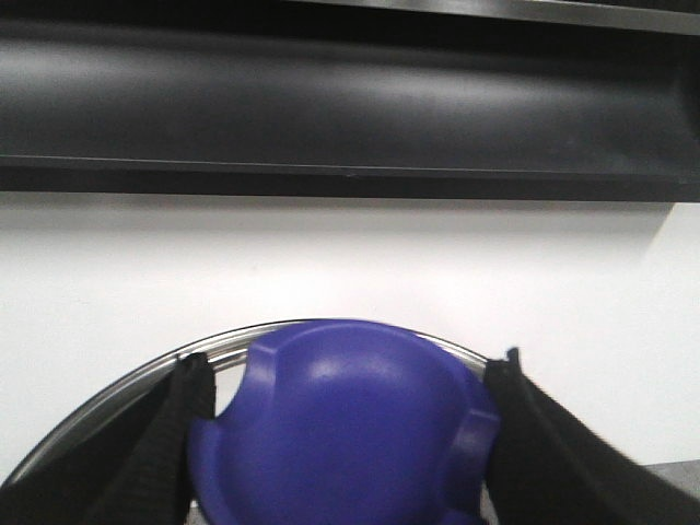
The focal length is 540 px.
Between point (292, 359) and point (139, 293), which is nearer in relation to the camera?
point (292, 359)

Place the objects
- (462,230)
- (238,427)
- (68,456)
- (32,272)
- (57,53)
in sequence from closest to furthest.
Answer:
(68,456) → (238,427) → (57,53) → (32,272) → (462,230)

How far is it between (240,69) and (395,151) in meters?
0.115

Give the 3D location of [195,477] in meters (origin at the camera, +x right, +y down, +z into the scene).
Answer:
(-0.027, 0.040, 0.093)

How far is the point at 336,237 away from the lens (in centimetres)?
43.6

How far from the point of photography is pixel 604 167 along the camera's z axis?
0.403m

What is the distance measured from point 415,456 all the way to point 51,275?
0.379m

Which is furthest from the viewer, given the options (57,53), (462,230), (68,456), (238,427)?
(462,230)

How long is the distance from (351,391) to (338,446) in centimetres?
1.2

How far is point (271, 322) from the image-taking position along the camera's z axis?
0.446 meters

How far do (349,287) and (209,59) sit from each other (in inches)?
8.11

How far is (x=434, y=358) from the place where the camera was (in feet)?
0.383

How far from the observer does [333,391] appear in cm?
11.1

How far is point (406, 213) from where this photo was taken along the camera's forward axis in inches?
17.44

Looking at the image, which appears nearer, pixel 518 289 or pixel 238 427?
pixel 238 427

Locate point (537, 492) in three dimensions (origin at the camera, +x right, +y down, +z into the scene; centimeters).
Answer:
(2.9, 4.0, 8.6)

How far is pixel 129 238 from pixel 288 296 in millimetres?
129

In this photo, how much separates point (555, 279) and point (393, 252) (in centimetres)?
15.4

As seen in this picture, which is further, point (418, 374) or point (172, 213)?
point (172, 213)

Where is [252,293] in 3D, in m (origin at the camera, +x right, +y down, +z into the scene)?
(-0.080, 0.043, 0.436)

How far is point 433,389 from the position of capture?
0.112 meters

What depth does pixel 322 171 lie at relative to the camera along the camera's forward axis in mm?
350

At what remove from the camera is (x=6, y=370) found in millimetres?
418
